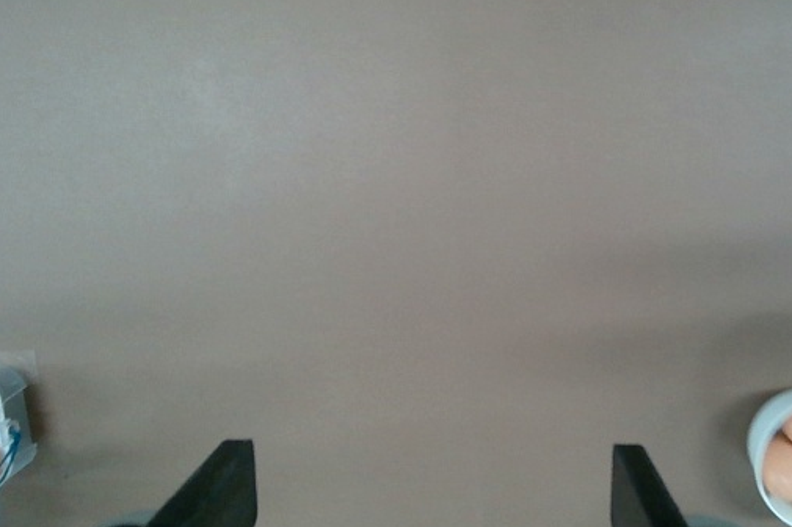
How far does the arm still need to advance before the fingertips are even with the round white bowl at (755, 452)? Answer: 30.8 centimeters.
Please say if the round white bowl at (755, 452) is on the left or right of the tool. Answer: Right.
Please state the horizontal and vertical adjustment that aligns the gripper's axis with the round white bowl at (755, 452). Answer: Right: 23.8 centimeters / down: 15.3 centimeters.
